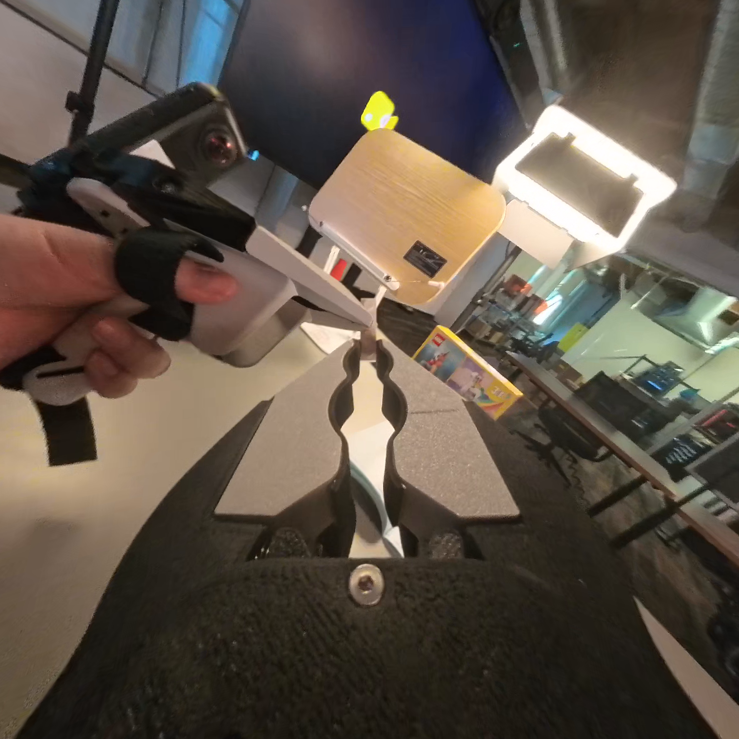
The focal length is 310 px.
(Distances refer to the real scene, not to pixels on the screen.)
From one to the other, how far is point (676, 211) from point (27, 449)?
5280 millimetres

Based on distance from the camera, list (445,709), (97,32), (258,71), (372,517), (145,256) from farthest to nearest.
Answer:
(258,71) > (97,32) > (372,517) > (145,256) > (445,709)

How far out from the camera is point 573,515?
6.4 centimetres

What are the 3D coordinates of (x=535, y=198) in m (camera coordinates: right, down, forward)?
(0.267, -0.276, 0.500)

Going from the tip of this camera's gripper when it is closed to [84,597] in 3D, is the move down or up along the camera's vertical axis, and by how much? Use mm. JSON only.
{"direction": "down", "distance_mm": 140}

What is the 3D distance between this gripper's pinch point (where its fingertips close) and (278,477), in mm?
92

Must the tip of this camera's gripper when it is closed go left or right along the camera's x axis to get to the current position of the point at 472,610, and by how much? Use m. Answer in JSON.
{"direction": "right", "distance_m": 0.016}

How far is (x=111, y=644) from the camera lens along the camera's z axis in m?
0.047

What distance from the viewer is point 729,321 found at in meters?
4.426

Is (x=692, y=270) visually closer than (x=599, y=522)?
No

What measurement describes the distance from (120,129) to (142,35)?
8.970 feet

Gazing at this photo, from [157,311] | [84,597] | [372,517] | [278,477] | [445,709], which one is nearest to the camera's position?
[445,709]

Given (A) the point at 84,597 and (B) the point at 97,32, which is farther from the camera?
(B) the point at 97,32

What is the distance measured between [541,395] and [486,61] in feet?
14.603

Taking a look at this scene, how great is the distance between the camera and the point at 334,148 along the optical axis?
1.400 m

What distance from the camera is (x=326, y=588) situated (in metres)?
0.050

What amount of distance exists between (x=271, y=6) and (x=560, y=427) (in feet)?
9.874

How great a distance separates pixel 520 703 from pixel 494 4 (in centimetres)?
202.0

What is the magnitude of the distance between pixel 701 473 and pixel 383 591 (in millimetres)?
2256

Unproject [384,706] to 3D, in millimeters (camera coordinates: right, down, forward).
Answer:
(2, 42, 39)

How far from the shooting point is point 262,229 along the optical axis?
134 millimetres

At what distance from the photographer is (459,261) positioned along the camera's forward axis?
51.7cm

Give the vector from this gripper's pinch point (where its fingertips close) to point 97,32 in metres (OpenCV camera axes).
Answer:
(-0.591, -0.721, 0.522)

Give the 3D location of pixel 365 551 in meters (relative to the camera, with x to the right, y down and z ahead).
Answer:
(-0.004, 0.172, 0.292)

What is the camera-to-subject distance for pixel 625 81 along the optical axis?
2.914m

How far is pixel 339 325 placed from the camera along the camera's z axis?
0.541 ft

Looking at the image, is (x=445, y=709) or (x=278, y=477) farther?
(x=278, y=477)
